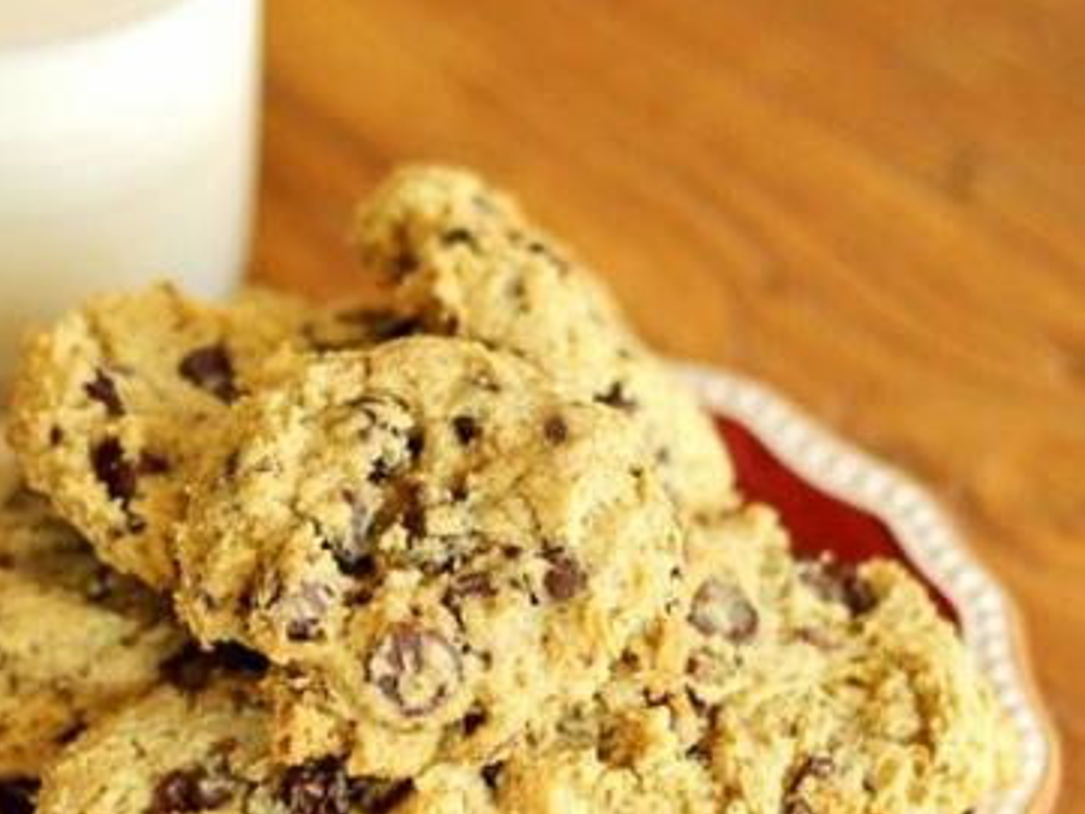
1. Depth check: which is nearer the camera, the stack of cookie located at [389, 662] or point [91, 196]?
Closer: the stack of cookie located at [389, 662]
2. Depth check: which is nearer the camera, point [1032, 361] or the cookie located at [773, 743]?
Closer: the cookie located at [773, 743]
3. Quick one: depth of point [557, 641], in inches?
19.3 in or so.
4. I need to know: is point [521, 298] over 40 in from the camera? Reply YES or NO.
NO
